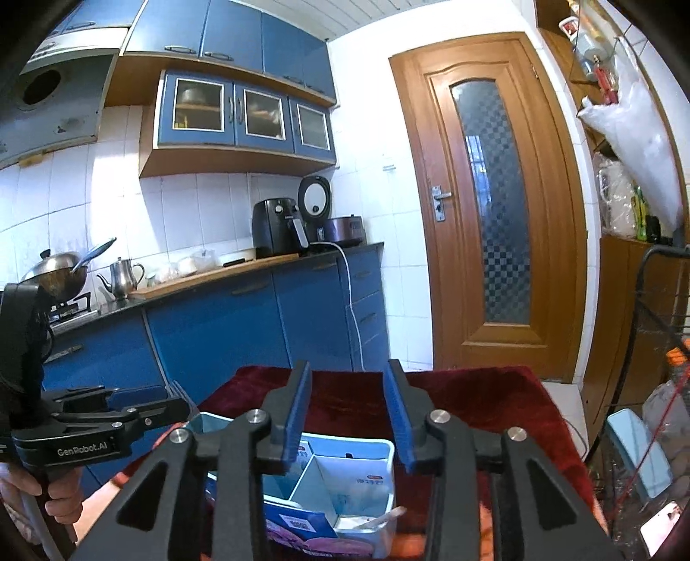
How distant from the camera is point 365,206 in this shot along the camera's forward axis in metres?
1.49

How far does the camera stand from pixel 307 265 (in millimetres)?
1046

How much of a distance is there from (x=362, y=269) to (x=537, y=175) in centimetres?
103.1

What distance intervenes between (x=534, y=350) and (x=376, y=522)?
1.37 metres

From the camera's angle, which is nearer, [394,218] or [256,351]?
[256,351]

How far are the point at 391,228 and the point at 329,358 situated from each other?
0.79 m

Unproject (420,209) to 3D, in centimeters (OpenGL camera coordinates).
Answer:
(39.5, 47.6, -131.1)

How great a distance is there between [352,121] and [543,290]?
56.22 inches

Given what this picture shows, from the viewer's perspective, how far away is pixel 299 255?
1.04m

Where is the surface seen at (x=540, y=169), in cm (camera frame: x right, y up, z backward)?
(90.8, 60.8, -87.4)

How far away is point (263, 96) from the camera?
3.260 ft

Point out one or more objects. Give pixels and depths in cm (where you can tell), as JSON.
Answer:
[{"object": "wooden stick", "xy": [381, 518]}, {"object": "black air fryer", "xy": [278, 227], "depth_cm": 114.5}]

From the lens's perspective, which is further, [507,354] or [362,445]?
[507,354]

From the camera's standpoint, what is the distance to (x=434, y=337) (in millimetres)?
1429

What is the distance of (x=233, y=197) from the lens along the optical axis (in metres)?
1.27

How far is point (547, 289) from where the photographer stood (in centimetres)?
100.8

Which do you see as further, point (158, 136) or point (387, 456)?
point (158, 136)

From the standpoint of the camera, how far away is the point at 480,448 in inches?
2.62
